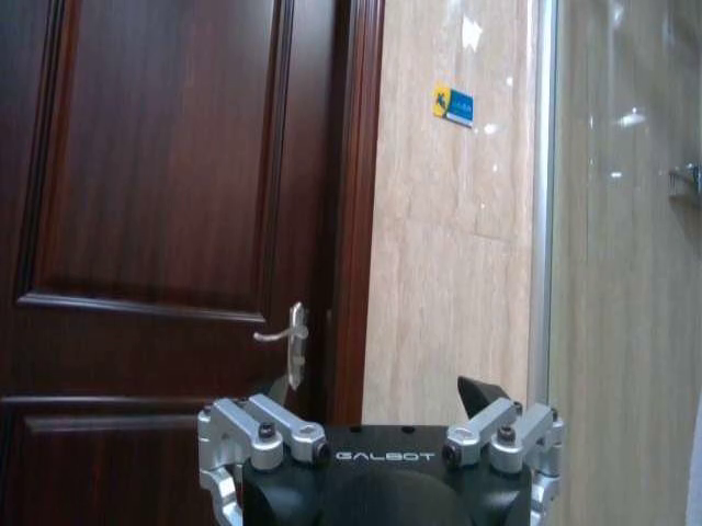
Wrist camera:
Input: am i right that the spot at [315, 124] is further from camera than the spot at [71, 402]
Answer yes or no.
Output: yes
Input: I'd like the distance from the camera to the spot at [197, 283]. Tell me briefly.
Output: That's 734 mm.
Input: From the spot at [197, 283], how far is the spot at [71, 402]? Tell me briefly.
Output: Somewhere around 264 mm.
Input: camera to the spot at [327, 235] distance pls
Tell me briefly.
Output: Close to 812 mm.
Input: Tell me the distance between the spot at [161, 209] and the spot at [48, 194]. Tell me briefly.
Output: About 182 mm apart.
